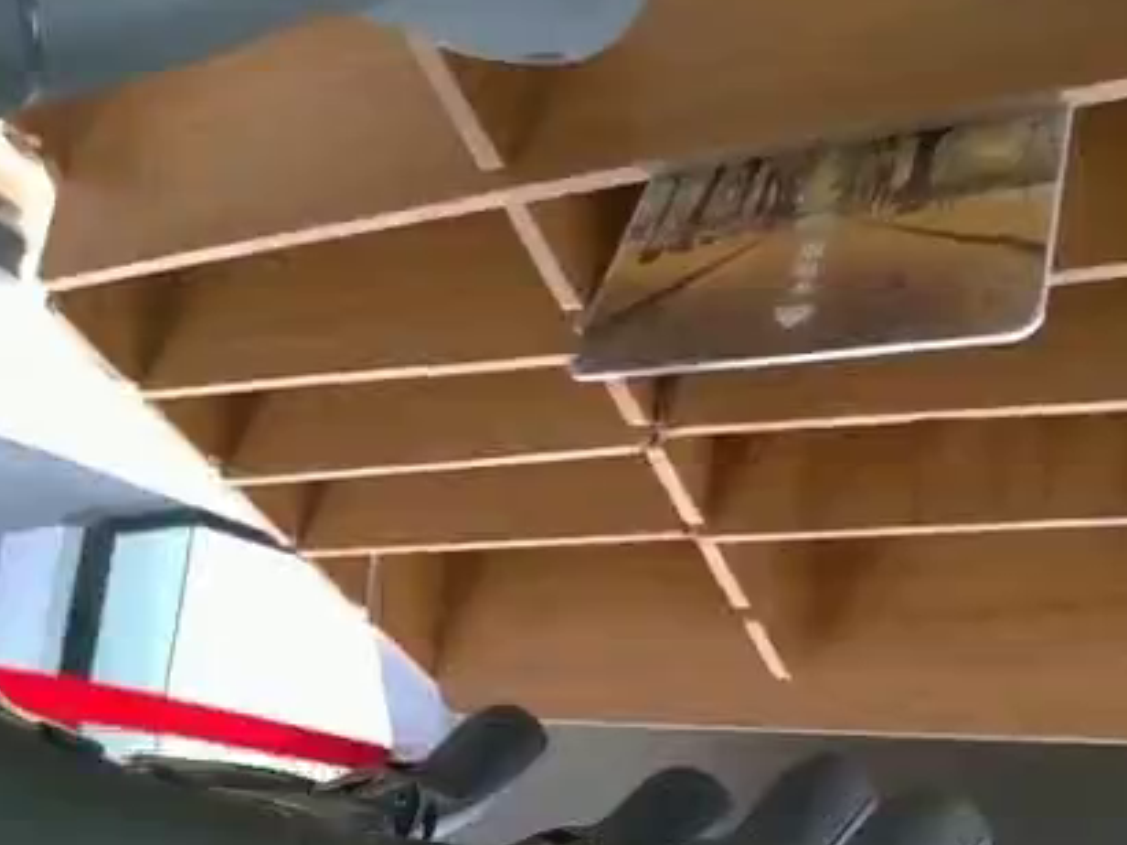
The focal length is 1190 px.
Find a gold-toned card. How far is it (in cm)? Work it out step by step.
Pixel: (837, 240)
Edges: (609, 264), (1059, 220)
Apparent size = √((1059 - 609)² + (264 - 220)²) = 452 px
Actual size ≈ 5.6 cm
Distance from the camera = focal length · actual size / apparent size = 1190 · 5.6 / 452 = 14.7 cm
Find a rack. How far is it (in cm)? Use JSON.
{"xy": [936, 610], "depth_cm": 25.4}
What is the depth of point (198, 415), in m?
0.246
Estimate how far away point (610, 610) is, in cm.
29.0
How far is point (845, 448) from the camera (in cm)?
22.1
